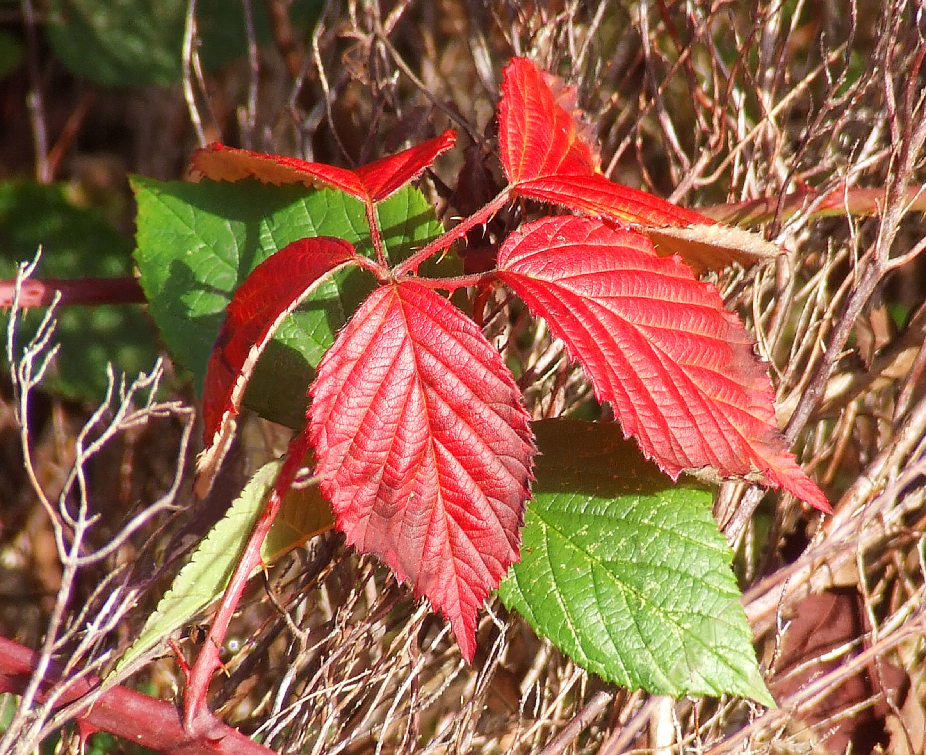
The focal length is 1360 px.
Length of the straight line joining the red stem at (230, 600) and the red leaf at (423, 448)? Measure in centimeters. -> about 4.1 centimeters
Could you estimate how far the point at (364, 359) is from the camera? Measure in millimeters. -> about 217 millimeters
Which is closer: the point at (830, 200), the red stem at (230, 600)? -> the red stem at (230, 600)
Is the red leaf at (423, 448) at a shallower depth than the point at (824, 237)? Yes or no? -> yes
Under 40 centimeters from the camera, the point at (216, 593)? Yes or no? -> yes
